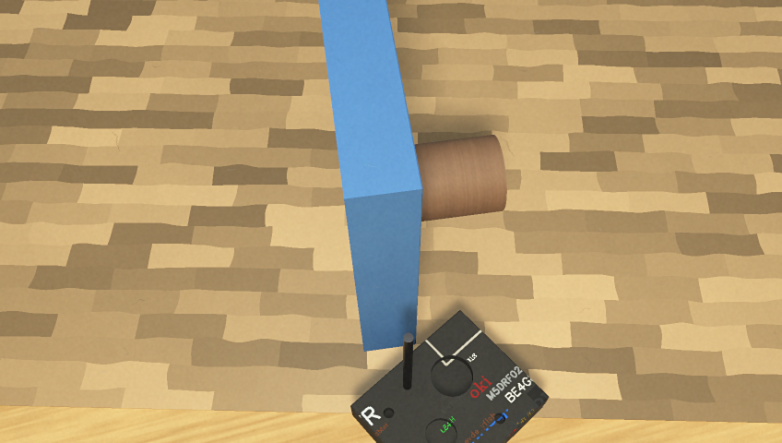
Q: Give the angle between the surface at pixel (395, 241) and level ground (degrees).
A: 90
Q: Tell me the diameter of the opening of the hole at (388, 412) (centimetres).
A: 0.5
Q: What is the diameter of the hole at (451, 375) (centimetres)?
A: 2.2
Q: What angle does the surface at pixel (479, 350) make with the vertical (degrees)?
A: 90
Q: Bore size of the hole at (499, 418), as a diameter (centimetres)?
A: 0.5
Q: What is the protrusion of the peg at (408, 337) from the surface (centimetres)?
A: 6.8
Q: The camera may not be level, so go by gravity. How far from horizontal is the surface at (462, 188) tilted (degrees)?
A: 49
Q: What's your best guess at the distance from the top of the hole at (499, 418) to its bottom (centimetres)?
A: 0.5
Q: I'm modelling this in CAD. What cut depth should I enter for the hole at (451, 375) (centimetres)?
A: 0.5
